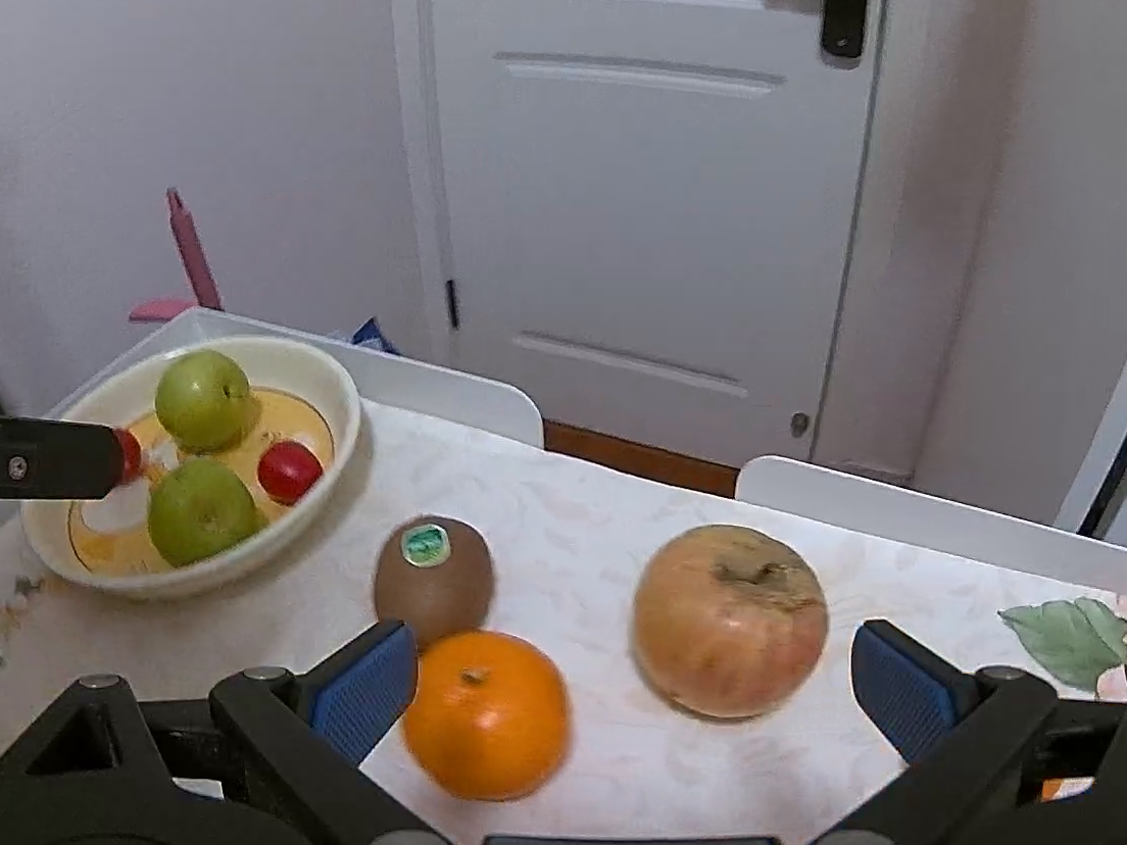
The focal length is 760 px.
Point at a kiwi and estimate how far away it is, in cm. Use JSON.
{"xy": [434, 570], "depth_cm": 29.2}
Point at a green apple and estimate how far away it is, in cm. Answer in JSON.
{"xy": [201, 510], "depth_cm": 29.5}
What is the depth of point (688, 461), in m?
1.547
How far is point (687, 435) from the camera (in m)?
1.519
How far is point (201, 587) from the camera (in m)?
0.299
